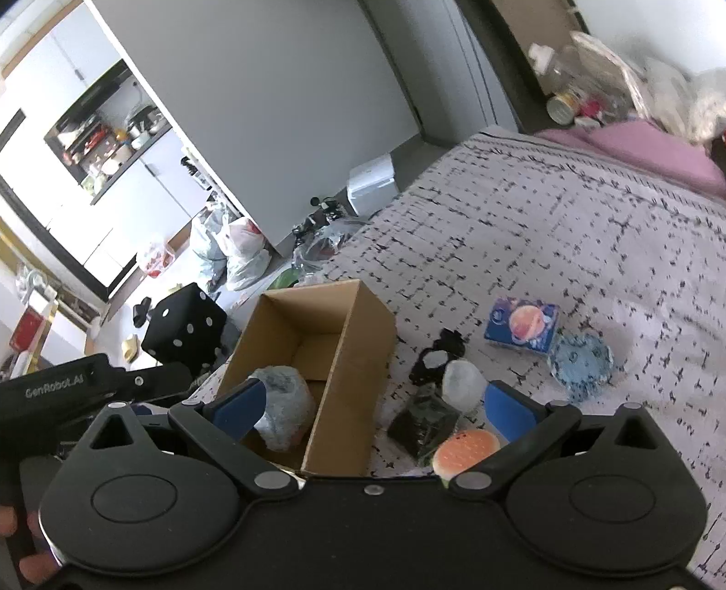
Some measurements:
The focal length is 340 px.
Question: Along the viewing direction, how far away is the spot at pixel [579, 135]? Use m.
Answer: About 0.479 m.

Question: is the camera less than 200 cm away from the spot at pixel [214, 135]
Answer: Yes.

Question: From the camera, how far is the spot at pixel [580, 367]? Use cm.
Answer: About 25.9 cm.

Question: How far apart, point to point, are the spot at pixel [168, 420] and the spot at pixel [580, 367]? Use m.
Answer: About 0.310 m.

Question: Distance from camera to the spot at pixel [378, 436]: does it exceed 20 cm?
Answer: Yes.

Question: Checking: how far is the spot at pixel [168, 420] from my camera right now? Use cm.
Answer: About 7.6 cm.

